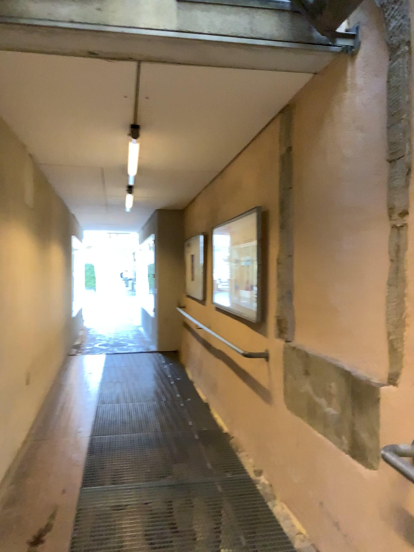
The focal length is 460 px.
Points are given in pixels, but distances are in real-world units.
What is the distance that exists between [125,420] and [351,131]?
11.3 feet

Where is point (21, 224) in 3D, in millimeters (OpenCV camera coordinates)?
(-1567, -422, 3881)

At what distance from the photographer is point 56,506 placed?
290 cm

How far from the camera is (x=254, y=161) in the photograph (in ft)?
12.5

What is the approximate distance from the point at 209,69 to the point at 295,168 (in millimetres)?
882

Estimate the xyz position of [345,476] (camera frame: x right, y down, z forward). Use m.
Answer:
(0.65, 0.95, 2.18)

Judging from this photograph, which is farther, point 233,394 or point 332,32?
point 233,394

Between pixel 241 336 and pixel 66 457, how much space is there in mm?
1712

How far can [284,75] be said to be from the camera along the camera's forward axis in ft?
8.37

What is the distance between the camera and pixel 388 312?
6.12ft

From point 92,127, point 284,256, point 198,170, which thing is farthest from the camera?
point 198,170

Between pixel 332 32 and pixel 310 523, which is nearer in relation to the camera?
pixel 332 32

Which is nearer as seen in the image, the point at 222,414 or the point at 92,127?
the point at 92,127

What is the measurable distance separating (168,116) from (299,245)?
128cm

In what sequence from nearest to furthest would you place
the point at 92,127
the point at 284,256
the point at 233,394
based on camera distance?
1. the point at 284,256
2. the point at 92,127
3. the point at 233,394

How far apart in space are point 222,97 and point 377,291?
1569 millimetres

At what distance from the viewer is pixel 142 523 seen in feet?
8.91

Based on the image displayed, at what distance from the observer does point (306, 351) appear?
9.14 feet

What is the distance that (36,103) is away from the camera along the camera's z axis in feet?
9.75

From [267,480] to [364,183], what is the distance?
2.17 meters

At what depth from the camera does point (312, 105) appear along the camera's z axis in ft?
8.89

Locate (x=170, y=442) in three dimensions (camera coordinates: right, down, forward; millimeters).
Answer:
(-323, 1443, 3973)

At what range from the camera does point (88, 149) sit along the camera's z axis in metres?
4.00
